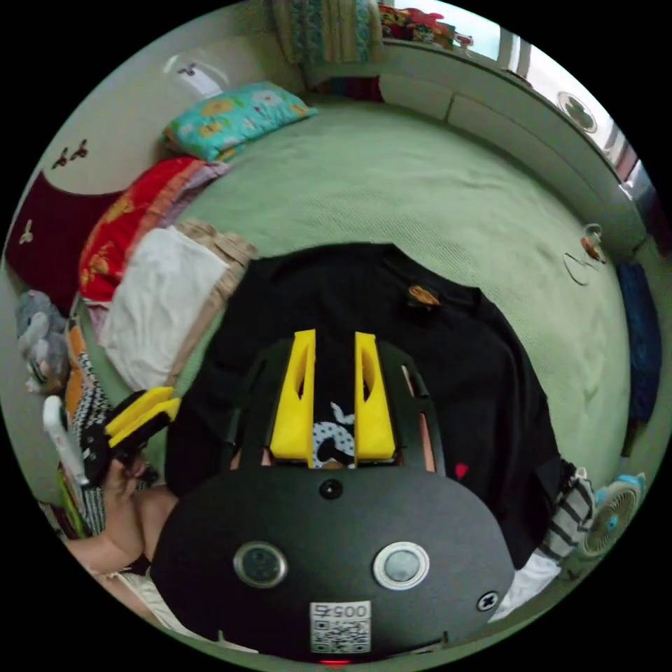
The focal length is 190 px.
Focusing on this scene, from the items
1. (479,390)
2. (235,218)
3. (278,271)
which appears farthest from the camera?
(235,218)

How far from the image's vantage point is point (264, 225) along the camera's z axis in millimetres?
320

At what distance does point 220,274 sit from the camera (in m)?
0.268

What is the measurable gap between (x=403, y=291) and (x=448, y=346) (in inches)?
3.80

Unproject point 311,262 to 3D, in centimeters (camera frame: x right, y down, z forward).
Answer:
(-4.0, -11.5, 27.8)

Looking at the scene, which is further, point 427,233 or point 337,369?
point 427,233

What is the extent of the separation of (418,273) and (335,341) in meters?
0.157

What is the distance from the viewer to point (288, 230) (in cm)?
30.9

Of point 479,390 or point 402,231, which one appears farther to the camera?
point 402,231

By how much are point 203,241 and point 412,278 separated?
0.376 metres

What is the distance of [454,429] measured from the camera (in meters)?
0.214

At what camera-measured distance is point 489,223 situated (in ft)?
1.030

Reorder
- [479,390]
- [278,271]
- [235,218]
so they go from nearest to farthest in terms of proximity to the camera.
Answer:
[479,390] < [278,271] < [235,218]

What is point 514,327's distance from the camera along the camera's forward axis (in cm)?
24.6

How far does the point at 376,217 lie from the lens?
0.996 ft

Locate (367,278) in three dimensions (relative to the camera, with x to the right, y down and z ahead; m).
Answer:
(0.040, -0.086, 0.267)

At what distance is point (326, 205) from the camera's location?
31.9 centimetres

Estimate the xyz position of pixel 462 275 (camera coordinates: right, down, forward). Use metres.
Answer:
(0.203, -0.104, 0.273)

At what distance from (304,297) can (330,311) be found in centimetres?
4.3

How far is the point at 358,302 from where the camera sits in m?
0.261

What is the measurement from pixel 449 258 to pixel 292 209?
302 mm

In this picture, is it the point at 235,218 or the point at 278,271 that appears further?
the point at 235,218

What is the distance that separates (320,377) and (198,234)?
0.376m
